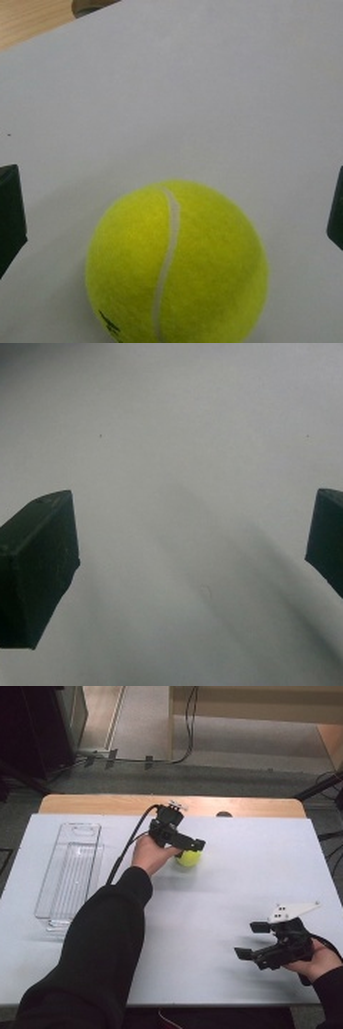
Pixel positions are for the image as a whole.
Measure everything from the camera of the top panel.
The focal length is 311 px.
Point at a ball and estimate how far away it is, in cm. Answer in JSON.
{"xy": [176, 263], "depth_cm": 9.2}
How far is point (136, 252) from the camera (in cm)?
9.6
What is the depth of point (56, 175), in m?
0.162
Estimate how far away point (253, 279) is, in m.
0.099
